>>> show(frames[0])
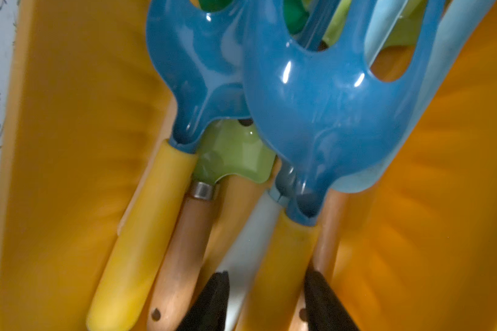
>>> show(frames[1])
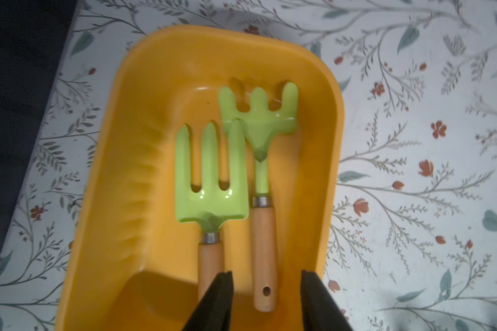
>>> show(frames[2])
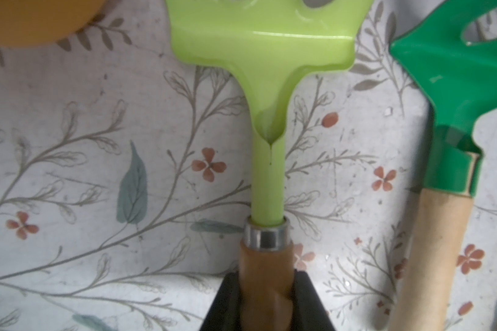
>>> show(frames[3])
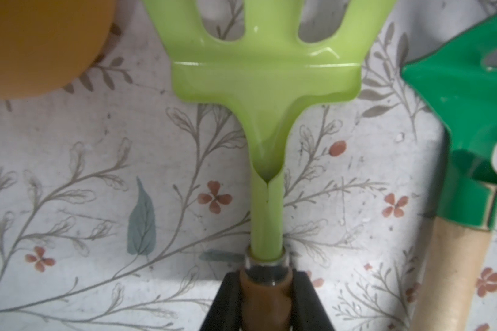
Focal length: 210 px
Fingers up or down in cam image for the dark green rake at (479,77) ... up
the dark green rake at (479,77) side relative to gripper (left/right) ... right
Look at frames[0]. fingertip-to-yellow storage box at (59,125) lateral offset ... left by 8 cm
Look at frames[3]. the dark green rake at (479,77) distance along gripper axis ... 2 cm
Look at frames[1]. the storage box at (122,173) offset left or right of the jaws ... left by 11 cm
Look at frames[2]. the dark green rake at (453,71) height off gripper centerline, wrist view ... up by 8 cm
